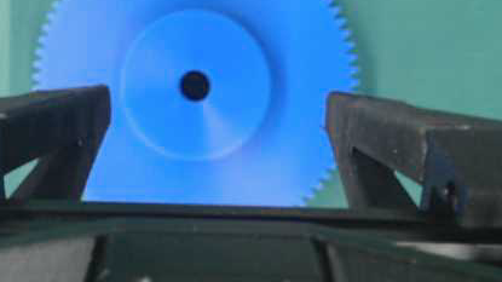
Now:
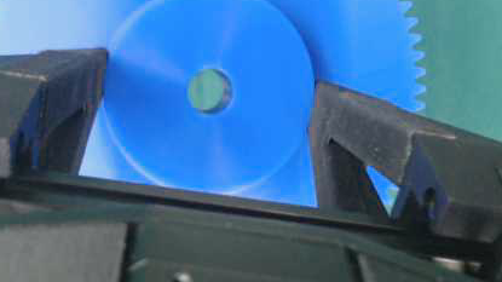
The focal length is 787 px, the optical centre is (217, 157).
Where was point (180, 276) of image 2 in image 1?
moved
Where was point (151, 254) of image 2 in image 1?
moved
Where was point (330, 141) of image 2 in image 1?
moved
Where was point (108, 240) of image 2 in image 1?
moved
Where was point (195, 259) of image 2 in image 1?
moved
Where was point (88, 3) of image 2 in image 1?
out of view
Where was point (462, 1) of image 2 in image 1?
out of view
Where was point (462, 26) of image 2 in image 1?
out of view
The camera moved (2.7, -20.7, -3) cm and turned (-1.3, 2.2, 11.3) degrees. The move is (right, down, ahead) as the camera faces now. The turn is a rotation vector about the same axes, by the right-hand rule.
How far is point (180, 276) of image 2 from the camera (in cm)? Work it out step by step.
Match in image 1: it moved, so can't triangulate
Depth by eye ~ 9.1 cm
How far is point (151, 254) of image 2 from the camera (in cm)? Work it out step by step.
Match in image 1: it moved, so can't triangulate
Depth by eye ~ 9.4 cm
